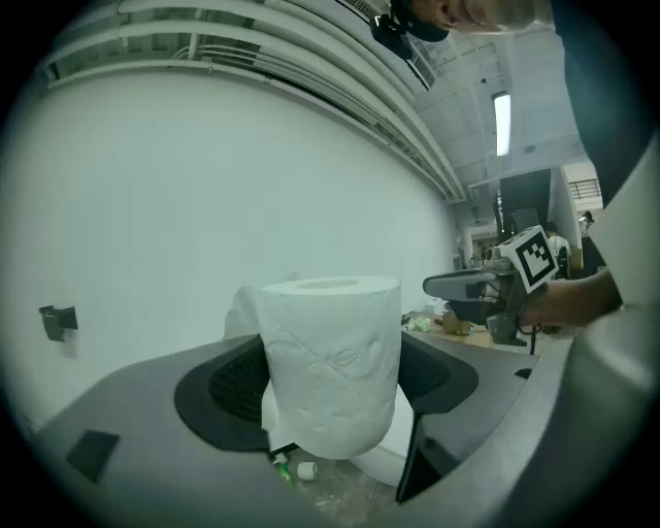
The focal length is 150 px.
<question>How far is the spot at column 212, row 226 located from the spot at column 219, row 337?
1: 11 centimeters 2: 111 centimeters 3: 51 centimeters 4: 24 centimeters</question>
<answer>3: 51 centimeters</answer>
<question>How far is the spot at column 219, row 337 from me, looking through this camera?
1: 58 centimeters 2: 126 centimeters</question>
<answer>1: 58 centimeters</answer>
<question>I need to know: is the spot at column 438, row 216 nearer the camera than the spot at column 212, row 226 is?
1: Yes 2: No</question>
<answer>2: No</answer>
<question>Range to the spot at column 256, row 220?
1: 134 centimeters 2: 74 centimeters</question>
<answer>2: 74 centimeters</answer>
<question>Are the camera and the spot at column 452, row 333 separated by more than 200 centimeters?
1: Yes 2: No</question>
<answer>2: No</answer>
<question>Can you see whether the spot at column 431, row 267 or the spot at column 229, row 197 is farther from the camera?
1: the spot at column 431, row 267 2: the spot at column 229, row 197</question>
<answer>1: the spot at column 431, row 267</answer>
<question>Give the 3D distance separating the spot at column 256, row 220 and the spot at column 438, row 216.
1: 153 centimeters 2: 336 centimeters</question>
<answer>2: 336 centimeters</answer>
